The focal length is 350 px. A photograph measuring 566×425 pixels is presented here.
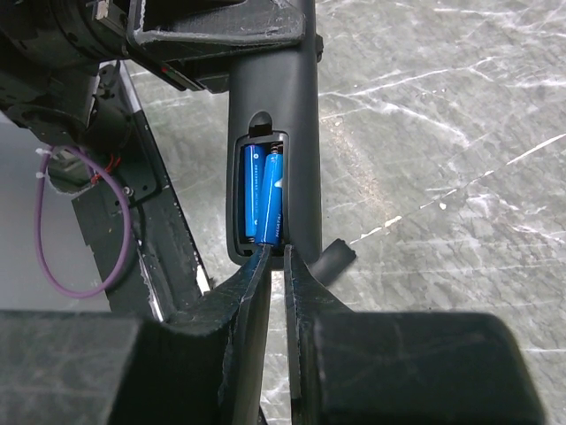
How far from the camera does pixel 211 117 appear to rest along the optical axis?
1.390 ft

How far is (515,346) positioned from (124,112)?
0.482 metres

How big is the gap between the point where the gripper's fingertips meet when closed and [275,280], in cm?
22.8

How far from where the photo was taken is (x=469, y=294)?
1.079 ft

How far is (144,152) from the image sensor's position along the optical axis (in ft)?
1.394

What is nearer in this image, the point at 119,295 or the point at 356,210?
the point at 356,210

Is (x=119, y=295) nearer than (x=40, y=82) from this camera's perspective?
No

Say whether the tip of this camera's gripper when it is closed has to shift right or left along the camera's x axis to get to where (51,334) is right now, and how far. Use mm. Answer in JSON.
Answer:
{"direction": "left", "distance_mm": 18}

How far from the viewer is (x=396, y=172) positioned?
1.201 ft

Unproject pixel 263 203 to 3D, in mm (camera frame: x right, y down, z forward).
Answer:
(-11, -3, 155)

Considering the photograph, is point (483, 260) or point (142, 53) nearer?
point (142, 53)

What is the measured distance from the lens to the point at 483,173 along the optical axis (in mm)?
348

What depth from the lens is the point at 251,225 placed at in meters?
0.158

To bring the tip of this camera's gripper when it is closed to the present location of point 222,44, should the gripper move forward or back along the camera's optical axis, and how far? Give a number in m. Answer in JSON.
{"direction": "forward", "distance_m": 0.019}

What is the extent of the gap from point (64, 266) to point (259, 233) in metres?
0.376

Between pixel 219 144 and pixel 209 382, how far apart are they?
374mm

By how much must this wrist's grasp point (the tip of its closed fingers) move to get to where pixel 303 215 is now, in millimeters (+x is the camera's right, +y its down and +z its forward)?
(12, -16, 6)

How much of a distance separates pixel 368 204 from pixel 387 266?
6.6 cm

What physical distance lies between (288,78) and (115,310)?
0.350 meters

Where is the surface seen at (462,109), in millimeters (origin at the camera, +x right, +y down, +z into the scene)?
(184, -107, 366)

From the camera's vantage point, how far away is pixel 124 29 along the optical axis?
0.172 meters

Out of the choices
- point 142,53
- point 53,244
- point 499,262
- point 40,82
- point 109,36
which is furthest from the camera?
point 53,244

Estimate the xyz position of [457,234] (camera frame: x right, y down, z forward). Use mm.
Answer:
(166, 23, 342)

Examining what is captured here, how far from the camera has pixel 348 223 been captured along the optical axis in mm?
365

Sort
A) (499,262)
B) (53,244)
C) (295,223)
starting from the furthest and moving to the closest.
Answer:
(53,244) > (499,262) > (295,223)

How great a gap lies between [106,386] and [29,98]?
1.046 feet

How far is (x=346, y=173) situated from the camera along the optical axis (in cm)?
37.6
